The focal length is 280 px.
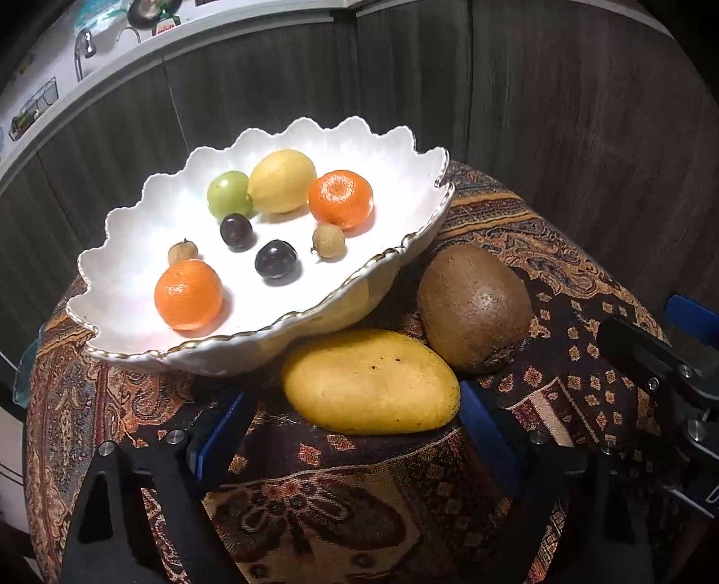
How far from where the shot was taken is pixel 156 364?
0.295 ft

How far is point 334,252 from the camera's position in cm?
18.2

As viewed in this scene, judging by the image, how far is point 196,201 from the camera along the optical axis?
24.2 centimetres

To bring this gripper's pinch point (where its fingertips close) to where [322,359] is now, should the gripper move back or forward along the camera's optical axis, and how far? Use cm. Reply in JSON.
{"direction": "back", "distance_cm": 2.2}

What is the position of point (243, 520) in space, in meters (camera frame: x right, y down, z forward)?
(-0.052, 0.099, 0.090)

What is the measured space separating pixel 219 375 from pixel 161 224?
0.201 metres

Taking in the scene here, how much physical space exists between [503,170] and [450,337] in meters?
0.345

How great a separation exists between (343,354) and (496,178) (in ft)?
1.245

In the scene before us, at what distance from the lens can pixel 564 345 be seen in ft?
0.435

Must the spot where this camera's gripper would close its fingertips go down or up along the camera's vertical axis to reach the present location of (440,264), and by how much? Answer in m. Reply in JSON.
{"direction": "up", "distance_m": 0.053}

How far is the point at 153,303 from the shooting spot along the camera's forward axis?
0.166m

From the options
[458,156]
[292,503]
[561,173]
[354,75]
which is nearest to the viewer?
[292,503]

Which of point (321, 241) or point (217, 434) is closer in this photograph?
point (217, 434)

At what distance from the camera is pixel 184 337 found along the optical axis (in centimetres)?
14.7

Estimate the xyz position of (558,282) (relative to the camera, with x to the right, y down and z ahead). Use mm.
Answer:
(149, -16, 165)

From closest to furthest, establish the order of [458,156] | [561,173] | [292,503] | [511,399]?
[292,503]
[511,399]
[561,173]
[458,156]

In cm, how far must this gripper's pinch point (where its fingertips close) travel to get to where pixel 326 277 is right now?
7.5

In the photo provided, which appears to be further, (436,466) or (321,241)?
(321,241)

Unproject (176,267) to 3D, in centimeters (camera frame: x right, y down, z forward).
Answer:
(-10.9, -2.2, 14.1)

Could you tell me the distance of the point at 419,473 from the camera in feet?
0.339

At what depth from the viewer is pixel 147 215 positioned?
20.2cm

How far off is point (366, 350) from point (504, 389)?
78 mm

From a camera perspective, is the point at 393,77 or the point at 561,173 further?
the point at 393,77

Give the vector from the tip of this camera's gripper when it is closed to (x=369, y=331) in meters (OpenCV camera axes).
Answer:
(0.006, -0.023, -0.009)

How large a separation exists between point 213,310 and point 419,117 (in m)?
0.489

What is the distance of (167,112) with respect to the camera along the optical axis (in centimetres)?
39.4

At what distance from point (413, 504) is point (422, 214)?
5.64 inches
